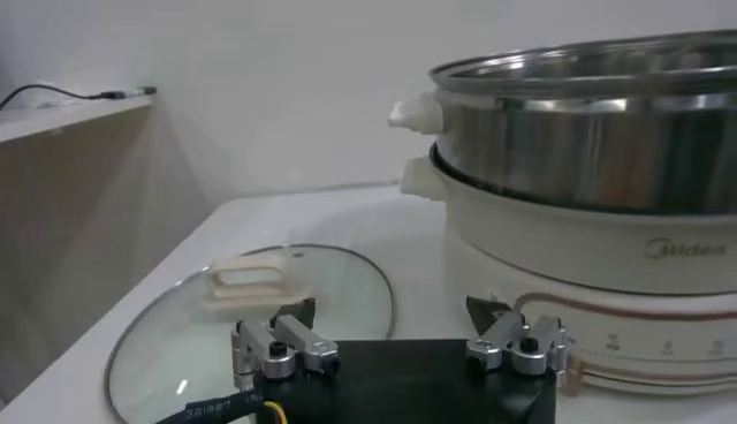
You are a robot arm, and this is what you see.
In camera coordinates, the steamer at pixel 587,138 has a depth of 8.0 in.
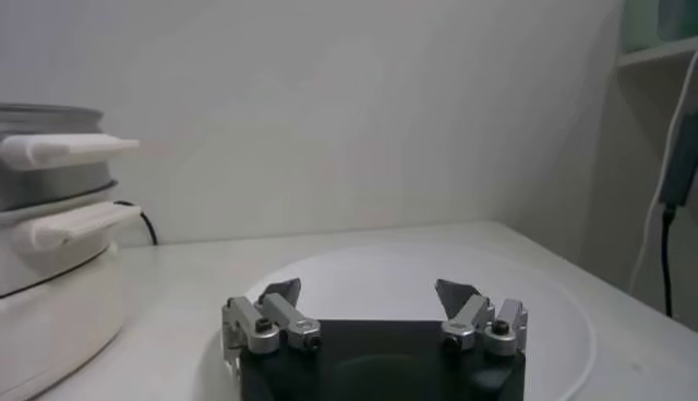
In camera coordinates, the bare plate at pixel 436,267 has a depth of 17.5 in.
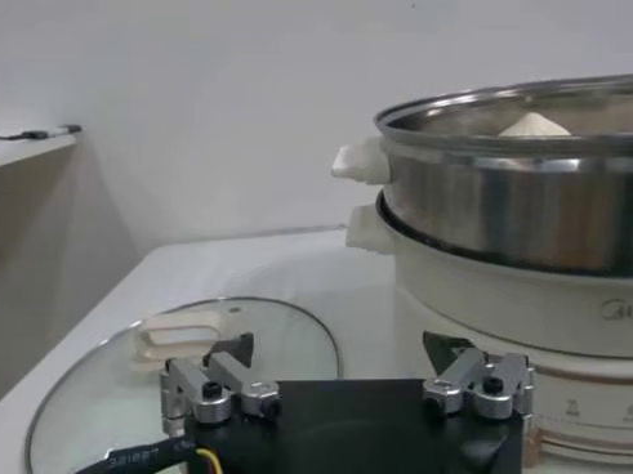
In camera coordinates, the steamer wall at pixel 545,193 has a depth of 8.5 in.
